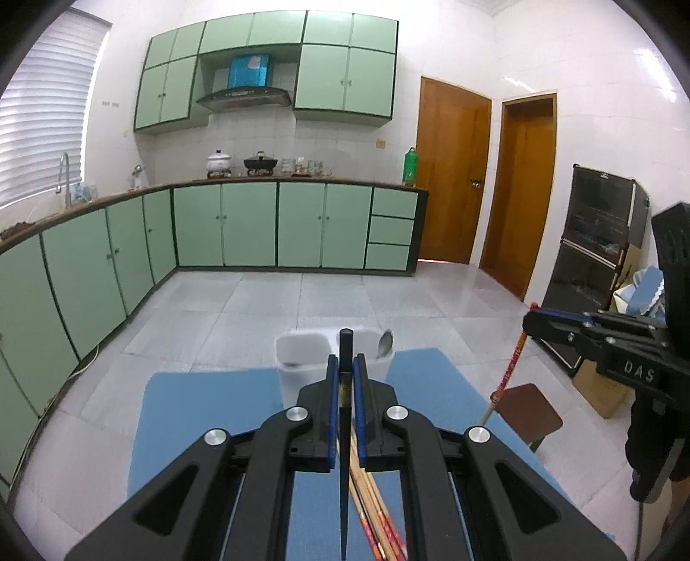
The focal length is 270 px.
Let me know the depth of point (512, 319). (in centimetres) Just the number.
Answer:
174.1
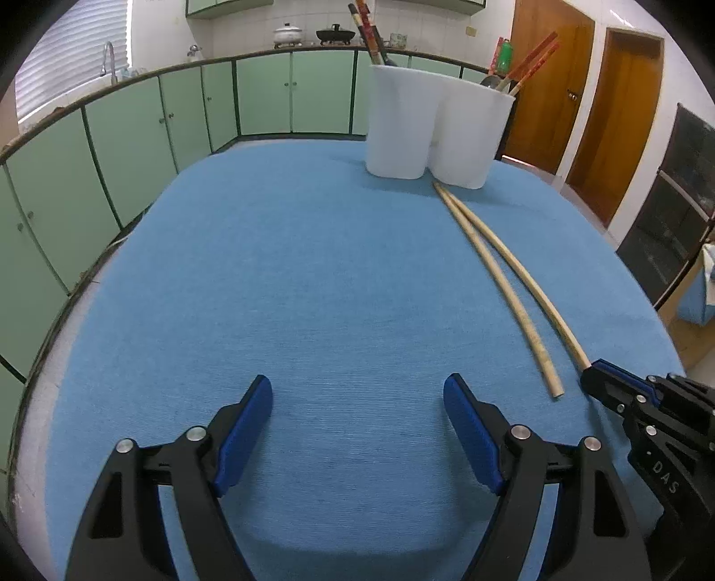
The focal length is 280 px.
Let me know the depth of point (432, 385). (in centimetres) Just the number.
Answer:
12.8
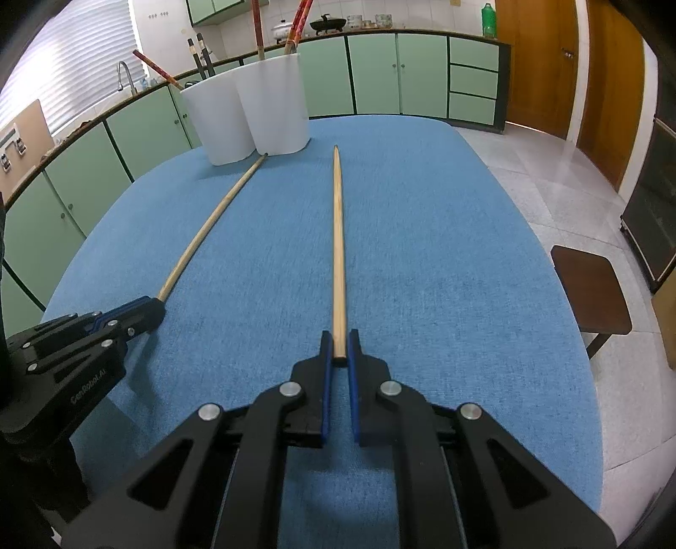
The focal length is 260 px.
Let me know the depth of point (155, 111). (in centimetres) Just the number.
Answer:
99.9
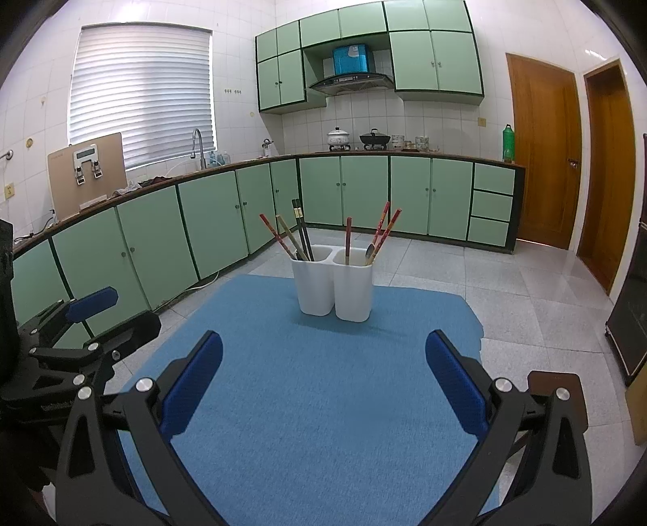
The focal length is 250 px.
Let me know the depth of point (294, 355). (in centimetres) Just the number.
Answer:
39.4
